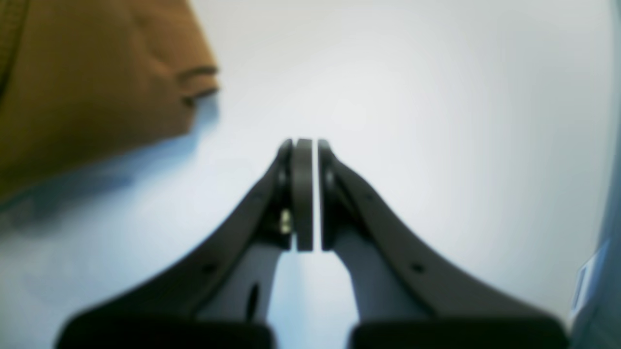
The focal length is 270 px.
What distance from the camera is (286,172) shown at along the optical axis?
0.097 meters

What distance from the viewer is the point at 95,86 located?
4.71 inches

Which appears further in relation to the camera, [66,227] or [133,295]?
[66,227]

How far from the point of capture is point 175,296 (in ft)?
0.160

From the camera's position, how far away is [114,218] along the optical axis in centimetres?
16.1

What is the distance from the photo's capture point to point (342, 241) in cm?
9.1

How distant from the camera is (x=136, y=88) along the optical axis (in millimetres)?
126

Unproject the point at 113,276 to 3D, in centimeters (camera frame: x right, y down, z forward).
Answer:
(-13.0, 6.7, 17.4)

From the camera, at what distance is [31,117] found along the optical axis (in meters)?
0.115

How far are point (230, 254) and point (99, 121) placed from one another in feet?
0.368

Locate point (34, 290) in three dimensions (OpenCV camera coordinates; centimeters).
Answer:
(-16.9, 7.0, 15.9)

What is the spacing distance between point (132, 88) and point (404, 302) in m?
0.143

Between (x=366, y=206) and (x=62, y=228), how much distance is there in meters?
0.178

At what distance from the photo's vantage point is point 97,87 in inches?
4.72

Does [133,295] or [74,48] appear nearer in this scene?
[133,295]

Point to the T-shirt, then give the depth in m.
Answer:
(88, 77), 0.118 m

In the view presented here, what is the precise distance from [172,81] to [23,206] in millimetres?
108

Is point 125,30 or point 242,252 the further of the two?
point 125,30
